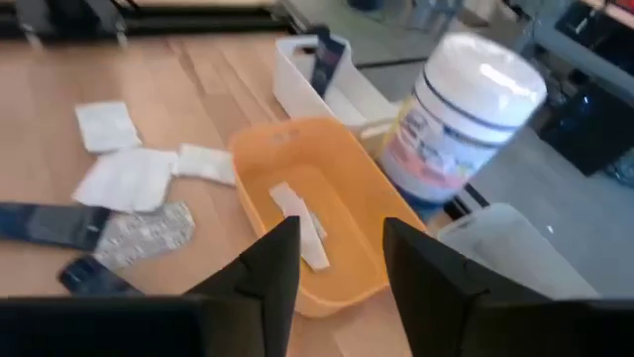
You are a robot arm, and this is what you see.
From where the camera stands, is the point at [23, 35] or the sachet at [313, 248] closer?
=> The sachet at [313, 248]
If I'm looking through this camera, how far away is the white tray at [300, 92]?
=> 0.440 m
Who's farther from the camera here, the black tube at [327, 59] or the point at [63, 269]?
=> The black tube at [327, 59]
